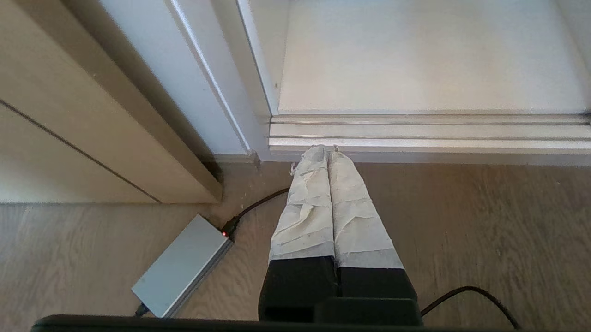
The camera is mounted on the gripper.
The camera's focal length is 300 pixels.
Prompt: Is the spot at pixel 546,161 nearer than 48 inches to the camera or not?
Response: yes

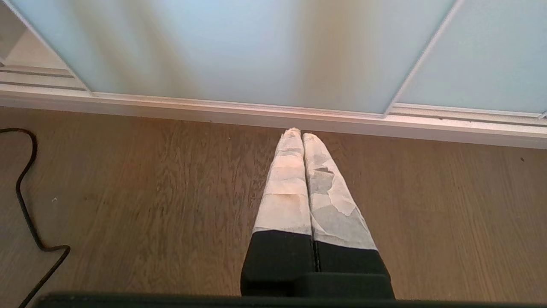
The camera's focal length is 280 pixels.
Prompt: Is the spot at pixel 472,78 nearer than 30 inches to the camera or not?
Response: yes

